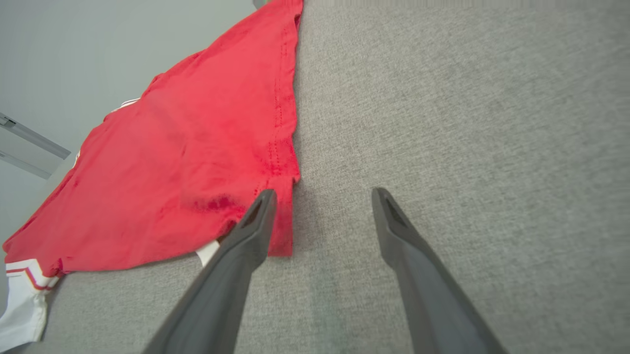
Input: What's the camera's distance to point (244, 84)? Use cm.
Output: 21.1
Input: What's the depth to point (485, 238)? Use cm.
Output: 8.9
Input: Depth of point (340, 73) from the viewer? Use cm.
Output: 16.4
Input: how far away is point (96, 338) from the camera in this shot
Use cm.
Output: 16.3
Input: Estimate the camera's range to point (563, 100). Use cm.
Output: 9.6
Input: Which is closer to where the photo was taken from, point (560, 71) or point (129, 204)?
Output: point (560, 71)
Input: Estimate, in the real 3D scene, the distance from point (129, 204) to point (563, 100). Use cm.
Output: 28.6
